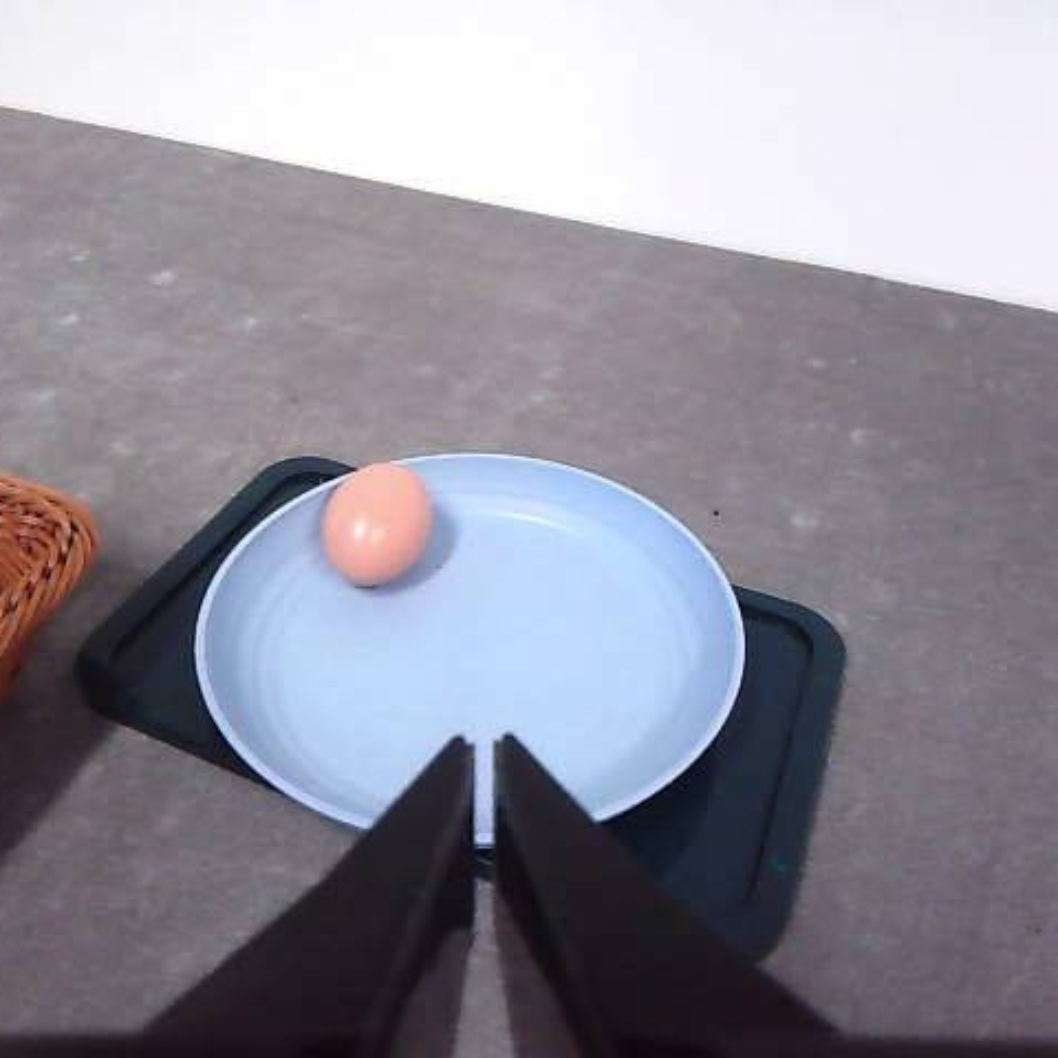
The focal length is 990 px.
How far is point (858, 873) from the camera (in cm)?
33.0
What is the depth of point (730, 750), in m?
0.36
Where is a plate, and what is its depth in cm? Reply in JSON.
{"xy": [596, 662], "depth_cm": 38.3}
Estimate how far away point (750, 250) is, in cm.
70.1
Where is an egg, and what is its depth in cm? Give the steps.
Location: (378, 521)
Endpoints: (334, 568), (421, 480)
Size in the image = √((421 - 334)² + (568 - 480)²) = 124 px
True size ≈ 5.1 cm
Depth = focal length · true size / size in the image = 990 · 5.1 / 124 = 40.7 cm
